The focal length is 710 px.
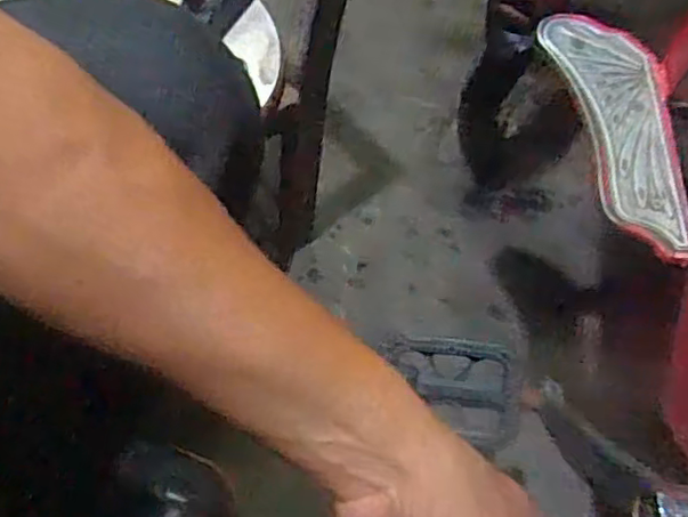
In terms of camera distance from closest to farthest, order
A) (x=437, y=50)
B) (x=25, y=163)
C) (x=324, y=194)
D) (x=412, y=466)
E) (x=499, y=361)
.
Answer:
(x=25, y=163) → (x=412, y=466) → (x=499, y=361) → (x=324, y=194) → (x=437, y=50)

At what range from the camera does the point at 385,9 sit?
1.010 meters

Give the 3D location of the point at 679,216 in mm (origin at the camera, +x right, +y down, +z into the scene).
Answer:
(192, -24, 404)

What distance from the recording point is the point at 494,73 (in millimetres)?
895

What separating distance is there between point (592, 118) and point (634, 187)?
54 millimetres

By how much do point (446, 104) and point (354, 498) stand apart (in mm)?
687

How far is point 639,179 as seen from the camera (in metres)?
0.418

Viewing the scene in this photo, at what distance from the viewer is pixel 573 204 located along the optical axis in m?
0.815

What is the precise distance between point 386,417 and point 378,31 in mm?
810

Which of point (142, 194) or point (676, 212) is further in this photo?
point (676, 212)

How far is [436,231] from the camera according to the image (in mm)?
787

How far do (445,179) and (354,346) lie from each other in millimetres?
584

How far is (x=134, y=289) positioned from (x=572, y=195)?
0.675 meters

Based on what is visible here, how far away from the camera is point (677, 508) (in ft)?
1.021

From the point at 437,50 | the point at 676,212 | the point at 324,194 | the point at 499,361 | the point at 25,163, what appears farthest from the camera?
the point at 437,50

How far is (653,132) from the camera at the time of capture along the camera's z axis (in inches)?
17.05

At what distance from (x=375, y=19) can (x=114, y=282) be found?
843mm

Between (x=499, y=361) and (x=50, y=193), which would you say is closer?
(x=50, y=193)

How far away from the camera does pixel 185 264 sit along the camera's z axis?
248 mm

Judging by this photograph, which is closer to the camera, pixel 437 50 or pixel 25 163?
pixel 25 163

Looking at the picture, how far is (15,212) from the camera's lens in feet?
0.767

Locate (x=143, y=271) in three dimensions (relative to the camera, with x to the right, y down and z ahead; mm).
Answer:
(-69, 4, 242)

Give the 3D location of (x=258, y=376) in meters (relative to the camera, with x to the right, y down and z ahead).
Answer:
(-0.033, 0.045, 0.267)
